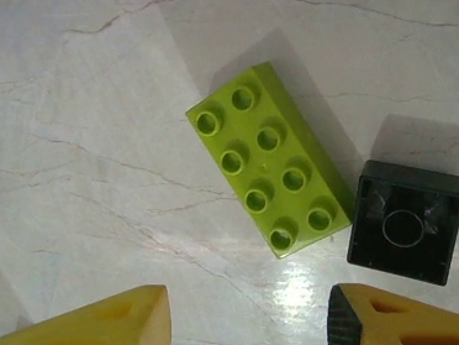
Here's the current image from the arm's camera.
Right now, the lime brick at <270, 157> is 80 millimetres from the gripper tips.
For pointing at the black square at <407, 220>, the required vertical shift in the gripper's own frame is down.
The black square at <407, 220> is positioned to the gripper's right.
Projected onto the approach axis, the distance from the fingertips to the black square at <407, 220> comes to 58 millimetres.
